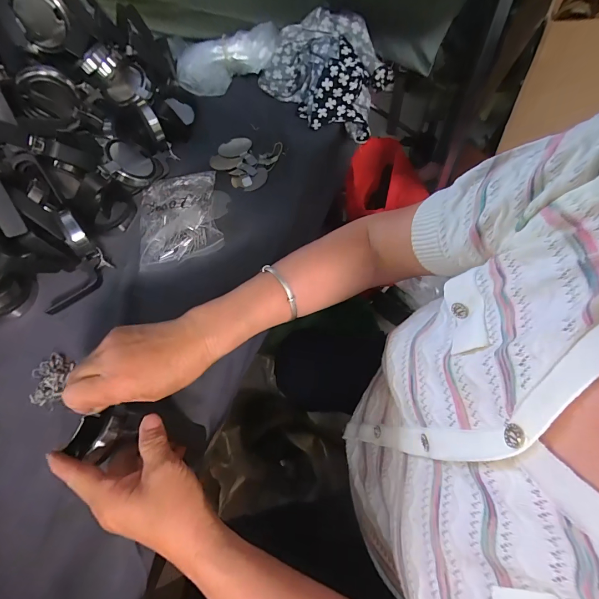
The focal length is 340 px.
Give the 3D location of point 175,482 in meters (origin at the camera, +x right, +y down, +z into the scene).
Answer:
(-0.097, 0.144, 0.264)

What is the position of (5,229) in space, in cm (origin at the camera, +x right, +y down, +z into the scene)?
(-32.3, -7.6, 36.9)

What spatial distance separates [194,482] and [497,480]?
21.7 centimetres

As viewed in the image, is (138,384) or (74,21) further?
(74,21)

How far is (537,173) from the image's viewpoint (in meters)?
0.214

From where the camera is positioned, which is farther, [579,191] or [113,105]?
[113,105]

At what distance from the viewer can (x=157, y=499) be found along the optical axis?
25.7cm

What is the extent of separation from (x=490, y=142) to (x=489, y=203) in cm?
65.5

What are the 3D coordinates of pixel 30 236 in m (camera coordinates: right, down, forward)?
(-0.323, -0.075, 0.403)

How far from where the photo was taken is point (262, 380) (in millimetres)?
690

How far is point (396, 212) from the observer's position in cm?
35.3

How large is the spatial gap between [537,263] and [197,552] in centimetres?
30.1

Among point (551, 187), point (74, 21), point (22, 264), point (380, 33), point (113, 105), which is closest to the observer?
point (551, 187)

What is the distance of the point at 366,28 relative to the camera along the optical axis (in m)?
0.562

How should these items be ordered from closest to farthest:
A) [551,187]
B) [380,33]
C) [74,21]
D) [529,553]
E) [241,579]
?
1. [529,553]
2. [551,187]
3. [241,579]
4. [74,21]
5. [380,33]

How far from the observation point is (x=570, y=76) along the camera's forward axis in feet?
1.733

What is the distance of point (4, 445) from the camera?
347 mm

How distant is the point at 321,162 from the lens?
567mm

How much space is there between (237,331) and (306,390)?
0.329m

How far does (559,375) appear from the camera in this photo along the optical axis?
168 mm

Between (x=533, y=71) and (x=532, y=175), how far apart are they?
0.438 meters

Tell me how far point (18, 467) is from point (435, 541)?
38.8cm
